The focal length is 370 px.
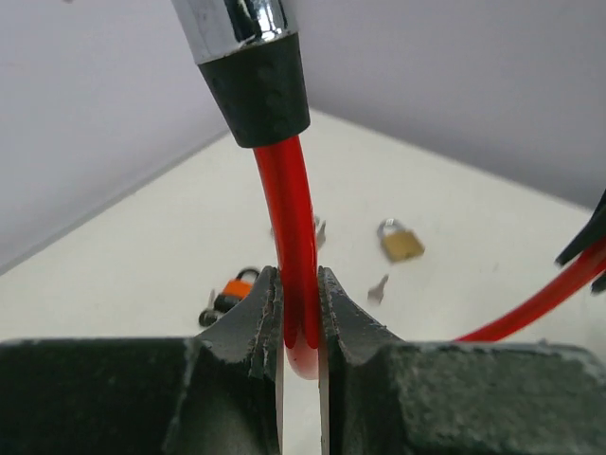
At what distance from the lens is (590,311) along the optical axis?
1.486 ft

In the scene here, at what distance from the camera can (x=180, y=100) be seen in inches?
25.83

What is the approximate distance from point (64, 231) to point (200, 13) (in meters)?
0.60

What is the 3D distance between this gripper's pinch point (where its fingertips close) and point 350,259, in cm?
37.1

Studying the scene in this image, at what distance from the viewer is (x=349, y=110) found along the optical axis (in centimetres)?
80.5

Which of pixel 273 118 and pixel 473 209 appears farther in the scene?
pixel 473 209

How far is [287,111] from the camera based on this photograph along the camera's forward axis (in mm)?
91

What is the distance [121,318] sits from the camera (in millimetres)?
451

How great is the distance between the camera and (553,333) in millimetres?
433

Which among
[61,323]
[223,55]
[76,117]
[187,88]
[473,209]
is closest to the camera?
[223,55]

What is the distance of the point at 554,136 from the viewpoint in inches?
23.50

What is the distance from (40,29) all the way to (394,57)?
1.791 ft

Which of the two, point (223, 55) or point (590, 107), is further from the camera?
point (590, 107)

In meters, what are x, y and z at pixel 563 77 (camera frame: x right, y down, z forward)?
(0.387, -0.228, 0.545)

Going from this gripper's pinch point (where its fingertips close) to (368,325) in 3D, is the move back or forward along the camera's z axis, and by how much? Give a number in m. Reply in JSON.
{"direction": "back", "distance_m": 0.062}

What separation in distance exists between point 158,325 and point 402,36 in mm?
609

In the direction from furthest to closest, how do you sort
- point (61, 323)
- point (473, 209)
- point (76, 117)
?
point (473, 209)
point (76, 117)
point (61, 323)

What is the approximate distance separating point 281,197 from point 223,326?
1.49 inches

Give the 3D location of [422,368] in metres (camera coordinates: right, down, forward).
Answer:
(0.011, 0.013, 0.034)

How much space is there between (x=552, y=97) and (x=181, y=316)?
0.63 m

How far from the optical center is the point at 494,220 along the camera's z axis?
22.17 inches

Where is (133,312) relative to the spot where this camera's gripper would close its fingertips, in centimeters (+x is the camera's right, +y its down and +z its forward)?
(-21.1, 8.2, 30.8)

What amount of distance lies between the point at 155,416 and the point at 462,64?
71.2cm

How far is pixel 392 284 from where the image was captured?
48.5 centimetres

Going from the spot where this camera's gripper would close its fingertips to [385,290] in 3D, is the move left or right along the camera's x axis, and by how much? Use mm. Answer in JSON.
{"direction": "right", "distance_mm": 106}

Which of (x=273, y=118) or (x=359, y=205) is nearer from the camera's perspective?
(x=273, y=118)

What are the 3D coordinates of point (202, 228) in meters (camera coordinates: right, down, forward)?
(-0.152, -0.003, 0.557)
